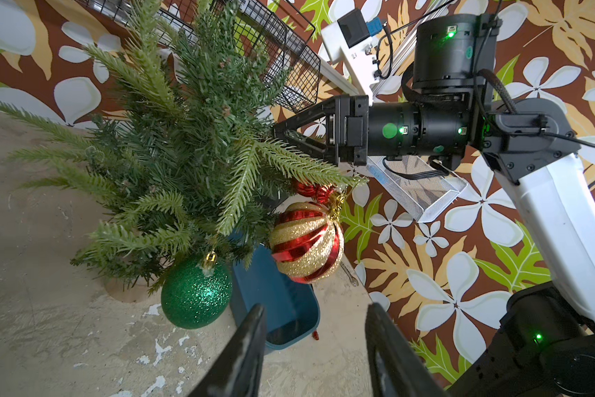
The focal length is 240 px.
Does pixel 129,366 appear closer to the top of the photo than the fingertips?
No.
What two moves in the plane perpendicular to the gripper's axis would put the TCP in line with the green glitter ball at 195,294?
In the gripper's own frame, pointing the fingers straight at the green glitter ball at 195,294 calls for a shift of 98 mm to the left and 72 mm down.
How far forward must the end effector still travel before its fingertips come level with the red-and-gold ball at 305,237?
120 mm or so.
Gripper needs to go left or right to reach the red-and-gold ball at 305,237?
That's left.
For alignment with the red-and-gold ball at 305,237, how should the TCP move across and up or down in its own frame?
To line the gripper up with the red-and-gold ball at 305,237 in its own frame, it should move 11 mm to the left and 58 mm down.
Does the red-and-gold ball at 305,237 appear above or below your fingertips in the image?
The red-and-gold ball at 305,237 appears above the fingertips in the image.
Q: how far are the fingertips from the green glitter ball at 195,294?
Around 140 mm to the green glitter ball at 195,294.
